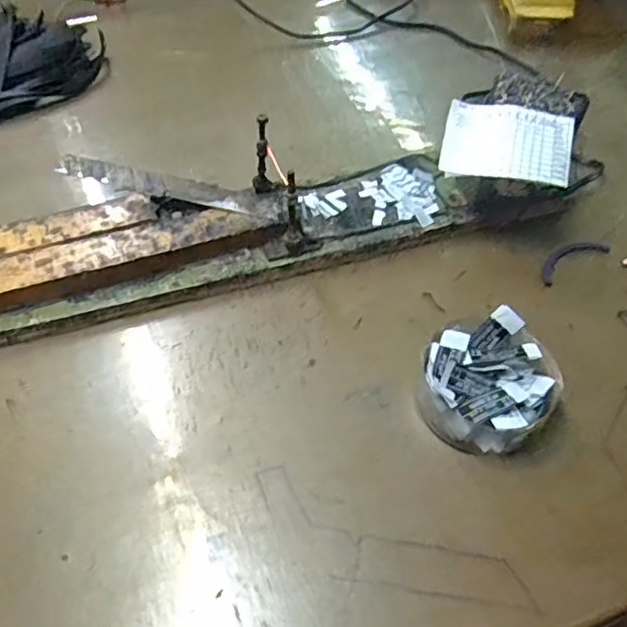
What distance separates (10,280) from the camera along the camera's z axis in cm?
46.6

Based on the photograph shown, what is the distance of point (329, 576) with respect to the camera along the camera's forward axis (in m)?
0.37

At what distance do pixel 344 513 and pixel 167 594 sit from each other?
0.400 ft

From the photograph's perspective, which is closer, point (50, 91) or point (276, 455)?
point (276, 455)

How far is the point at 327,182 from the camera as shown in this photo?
1.944ft

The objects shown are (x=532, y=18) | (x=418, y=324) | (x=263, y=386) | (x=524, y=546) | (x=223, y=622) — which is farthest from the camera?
(x=532, y=18)

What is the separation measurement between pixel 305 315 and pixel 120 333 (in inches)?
5.99

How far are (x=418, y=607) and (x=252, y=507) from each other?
0.12m

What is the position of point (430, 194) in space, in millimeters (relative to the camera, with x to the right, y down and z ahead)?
(114, -115, 577)

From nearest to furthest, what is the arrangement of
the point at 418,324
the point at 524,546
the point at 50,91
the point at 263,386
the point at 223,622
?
the point at 223,622, the point at 524,546, the point at 263,386, the point at 418,324, the point at 50,91

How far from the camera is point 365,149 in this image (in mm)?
630

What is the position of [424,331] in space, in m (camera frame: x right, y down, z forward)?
(0.094, 0.015, 0.503)

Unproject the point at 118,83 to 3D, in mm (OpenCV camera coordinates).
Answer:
(-243, -287, 743)

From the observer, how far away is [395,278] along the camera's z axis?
0.53 m

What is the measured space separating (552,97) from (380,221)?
0.18 m

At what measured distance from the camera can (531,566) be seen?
383 millimetres

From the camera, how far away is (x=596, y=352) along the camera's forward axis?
1.597ft

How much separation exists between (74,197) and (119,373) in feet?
0.76

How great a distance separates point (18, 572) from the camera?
37.1 cm

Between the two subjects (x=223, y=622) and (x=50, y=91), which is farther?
(x=50, y=91)

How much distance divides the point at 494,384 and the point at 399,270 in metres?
0.15

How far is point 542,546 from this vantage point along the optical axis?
39.4 cm
